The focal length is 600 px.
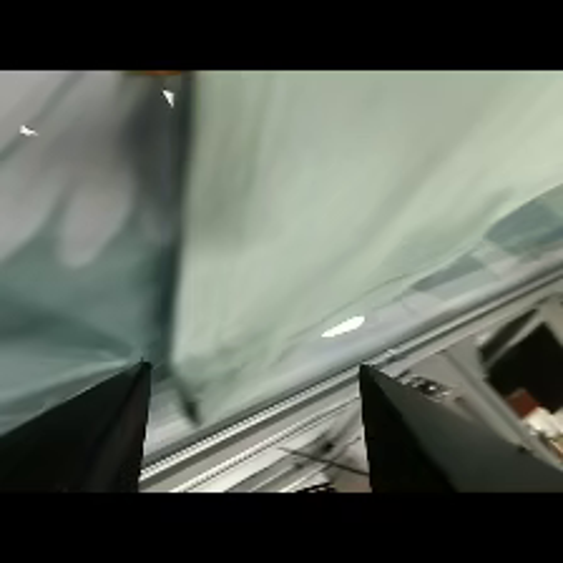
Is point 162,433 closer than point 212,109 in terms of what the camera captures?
No

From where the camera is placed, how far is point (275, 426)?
12.17 inches

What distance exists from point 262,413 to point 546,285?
0.955 feet

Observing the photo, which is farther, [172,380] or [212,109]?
[172,380]

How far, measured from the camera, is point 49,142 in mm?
103

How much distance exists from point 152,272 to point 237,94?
0.05m

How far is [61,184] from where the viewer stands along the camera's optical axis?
0.364ft

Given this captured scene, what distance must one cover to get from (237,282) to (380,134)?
0.194 feet

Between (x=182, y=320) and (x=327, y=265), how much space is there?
0.196 feet

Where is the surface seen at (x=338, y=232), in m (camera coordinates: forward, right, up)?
(0.196, 0.025, 0.019)

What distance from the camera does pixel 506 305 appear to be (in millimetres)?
436

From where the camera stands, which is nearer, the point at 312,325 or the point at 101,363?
the point at 101,363

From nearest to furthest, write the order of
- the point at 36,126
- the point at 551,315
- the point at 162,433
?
the point at 36,126 → the point at 162,433 → the point at 551,315

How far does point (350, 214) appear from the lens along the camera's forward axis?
0.19 m

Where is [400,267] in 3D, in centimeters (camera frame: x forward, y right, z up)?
(25.6, 5.9, 1.0)

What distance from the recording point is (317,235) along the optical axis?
0.19 m

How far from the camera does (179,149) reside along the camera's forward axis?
0.12 m

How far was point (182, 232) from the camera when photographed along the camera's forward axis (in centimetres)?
14.5

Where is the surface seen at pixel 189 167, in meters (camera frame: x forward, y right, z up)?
(0.129, -0.015, 0.026)

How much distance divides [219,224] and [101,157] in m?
0.05

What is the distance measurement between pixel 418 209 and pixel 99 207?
0.14m

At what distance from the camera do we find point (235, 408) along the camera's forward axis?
264 millimetres

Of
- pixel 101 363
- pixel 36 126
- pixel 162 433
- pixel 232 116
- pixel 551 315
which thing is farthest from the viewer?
pixel 551 315
